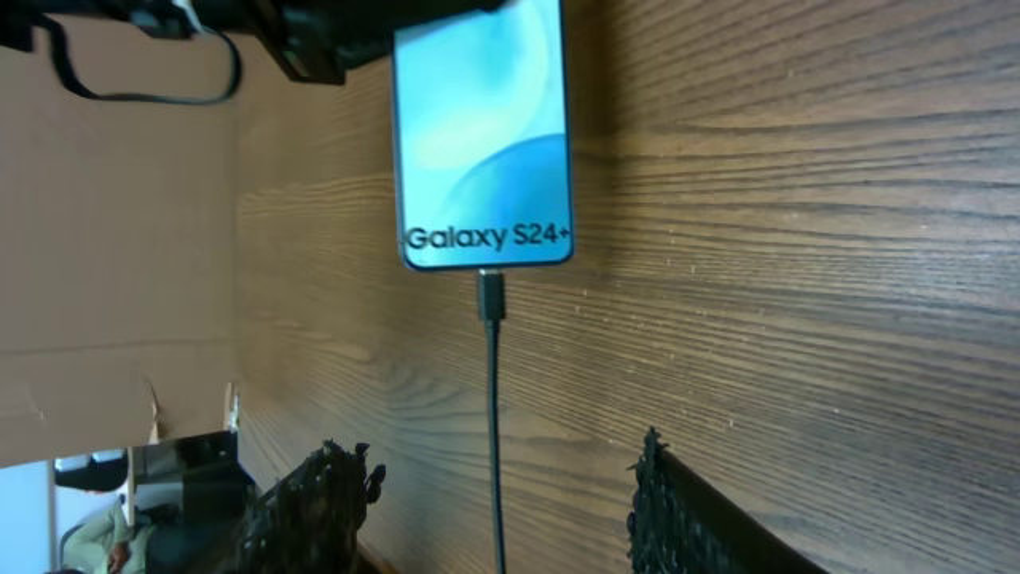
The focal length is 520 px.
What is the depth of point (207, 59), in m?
0.766
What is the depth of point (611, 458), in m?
0.273
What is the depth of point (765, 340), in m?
0.213
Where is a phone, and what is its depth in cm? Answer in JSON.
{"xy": [480, 86], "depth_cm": 21.9}
